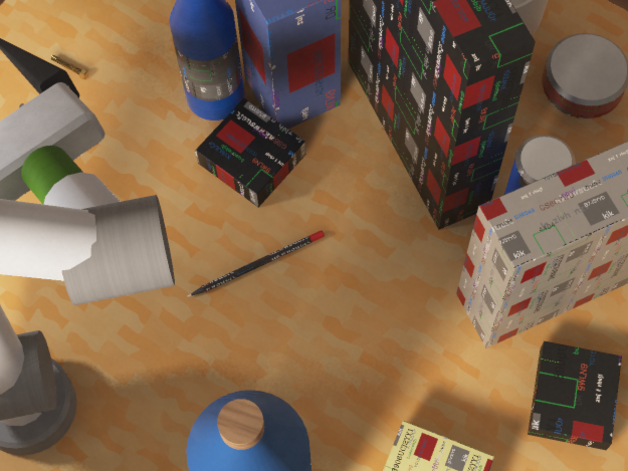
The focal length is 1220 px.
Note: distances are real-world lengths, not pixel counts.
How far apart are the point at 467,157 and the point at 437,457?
0.864ft

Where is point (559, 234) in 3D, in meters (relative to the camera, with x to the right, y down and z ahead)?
(0.195, -0.001, 0.964)

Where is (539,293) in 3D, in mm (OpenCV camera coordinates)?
(195, 51, 1050)

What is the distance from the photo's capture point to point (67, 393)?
1.093m

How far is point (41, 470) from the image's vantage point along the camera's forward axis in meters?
1.100

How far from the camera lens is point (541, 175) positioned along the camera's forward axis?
1.060m

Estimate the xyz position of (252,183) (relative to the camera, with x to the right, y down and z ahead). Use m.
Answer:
(-0.059, -0.051, 1.177)

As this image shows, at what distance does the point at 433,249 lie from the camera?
1179mm

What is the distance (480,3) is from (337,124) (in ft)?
1.077

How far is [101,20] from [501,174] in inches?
17.75

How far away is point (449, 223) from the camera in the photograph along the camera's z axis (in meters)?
1.184

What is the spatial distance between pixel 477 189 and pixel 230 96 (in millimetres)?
265

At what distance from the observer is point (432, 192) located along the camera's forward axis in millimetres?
1152

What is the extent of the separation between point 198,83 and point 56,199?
0.955 feet

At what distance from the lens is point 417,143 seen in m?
1.133

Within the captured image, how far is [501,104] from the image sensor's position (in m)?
0.993

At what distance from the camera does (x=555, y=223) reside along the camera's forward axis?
96.8 centimetres
